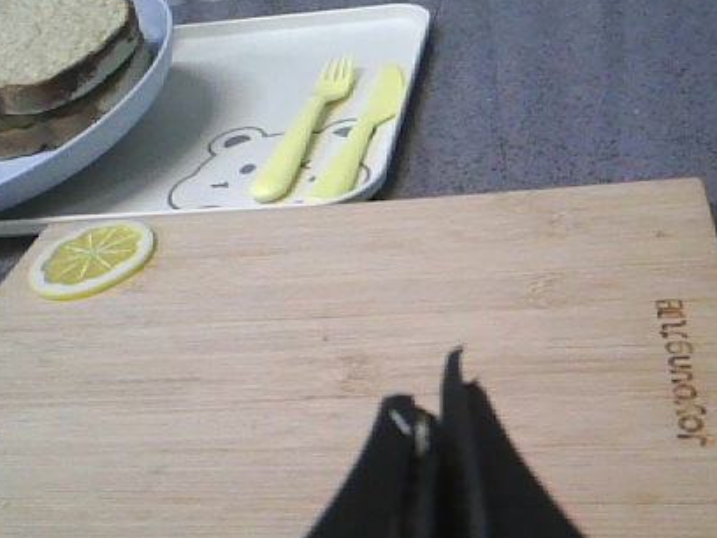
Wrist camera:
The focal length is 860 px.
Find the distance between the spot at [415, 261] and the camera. Around 37.7 cm.
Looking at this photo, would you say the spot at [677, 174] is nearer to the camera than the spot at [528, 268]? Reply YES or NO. NO.
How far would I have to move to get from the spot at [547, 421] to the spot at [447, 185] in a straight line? Around 18.7 cm.
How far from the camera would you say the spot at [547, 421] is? Around 29.3 cm.
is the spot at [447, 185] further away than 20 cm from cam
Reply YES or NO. YES.
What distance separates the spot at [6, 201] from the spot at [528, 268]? Around 28.2 cm.
